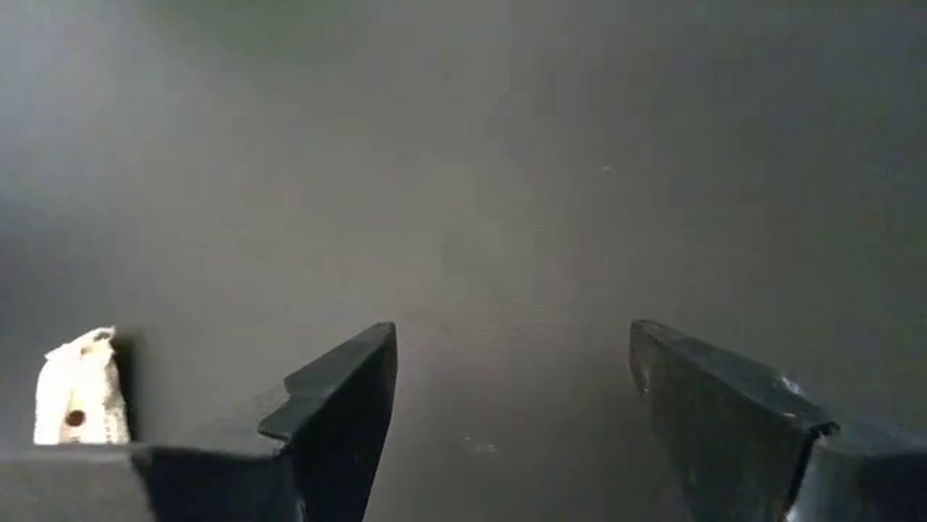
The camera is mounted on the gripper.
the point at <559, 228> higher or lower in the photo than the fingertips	Higher.
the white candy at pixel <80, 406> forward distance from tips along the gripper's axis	2.1 cm.
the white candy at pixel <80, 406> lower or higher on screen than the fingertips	Lower.
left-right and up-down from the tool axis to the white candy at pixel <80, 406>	Left: 12.8 cm / down: 3.3 cm.
